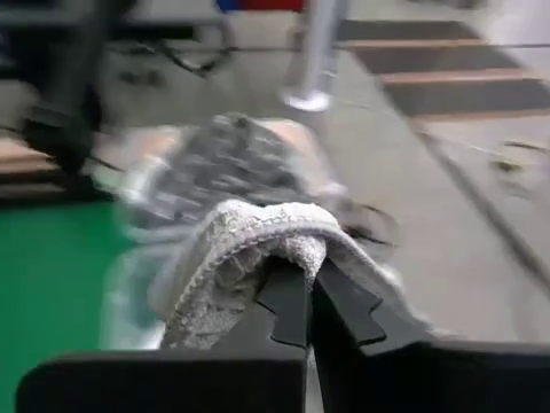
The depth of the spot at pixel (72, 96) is 51.6 centimeters.
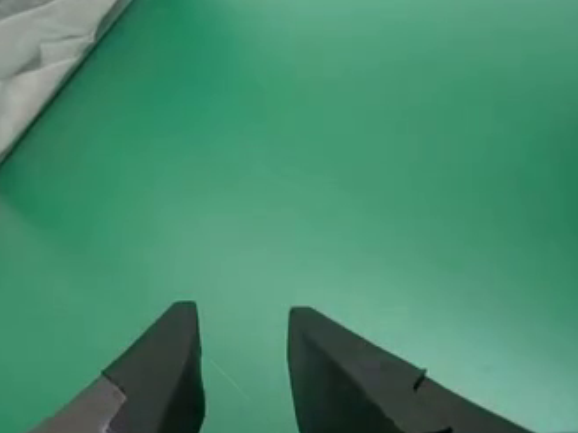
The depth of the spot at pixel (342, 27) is 23.5 centimeters.
